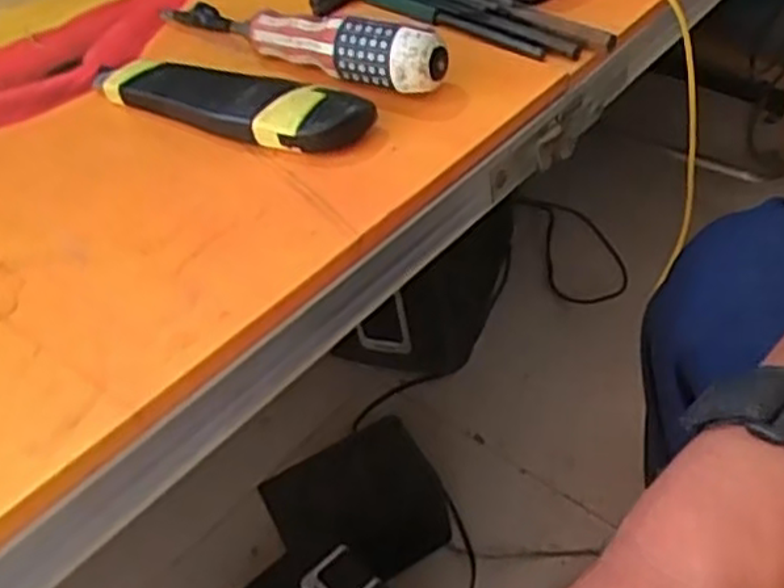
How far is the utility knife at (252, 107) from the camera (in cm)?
41.9
